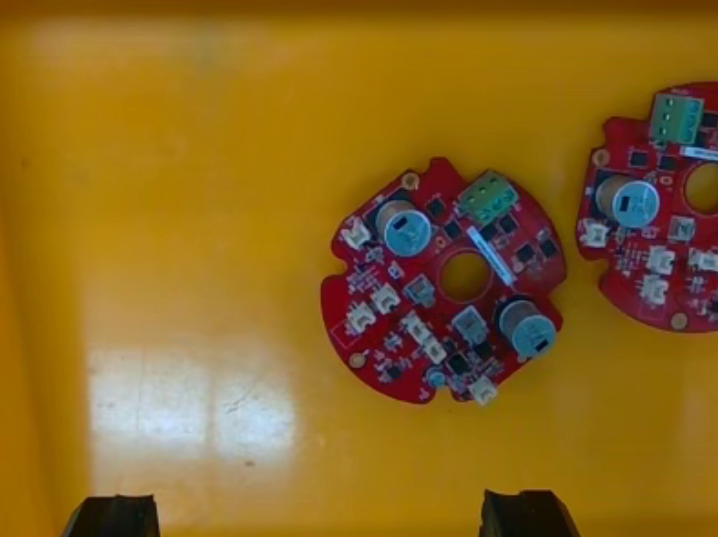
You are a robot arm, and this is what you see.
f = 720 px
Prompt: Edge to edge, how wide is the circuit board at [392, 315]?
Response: Roughly 9.2 centimeters.

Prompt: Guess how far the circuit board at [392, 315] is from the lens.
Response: Somewhere near 25.8 centimeters.

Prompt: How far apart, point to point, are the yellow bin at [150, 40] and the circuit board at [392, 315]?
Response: Looks like 12.8 centimeters.

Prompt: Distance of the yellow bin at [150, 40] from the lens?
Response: It's 23.9 centimeters away.

